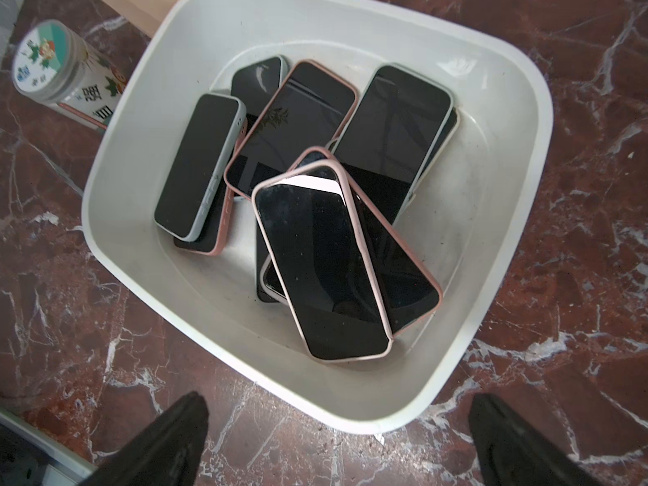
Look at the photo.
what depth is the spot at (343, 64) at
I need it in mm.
In this image, the depth of the spot at (343, 64) is roughly 281 millimetres.
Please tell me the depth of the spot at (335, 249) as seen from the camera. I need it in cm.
The spot at (335, 249) appears at a camera distance of 20.8 centimetres.
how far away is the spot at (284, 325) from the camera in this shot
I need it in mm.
The camera is separated from the spot at (284, 325) by 279 millimetres.
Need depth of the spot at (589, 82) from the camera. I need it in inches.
Looking through the camera, the spot at (589, 82) is about 9.4 inches away.
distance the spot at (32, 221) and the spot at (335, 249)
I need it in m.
As the crow flies, the spot at (32, 221) to the spot at (335, 249) is 0.468 metres.
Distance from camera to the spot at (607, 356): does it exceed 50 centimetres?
no
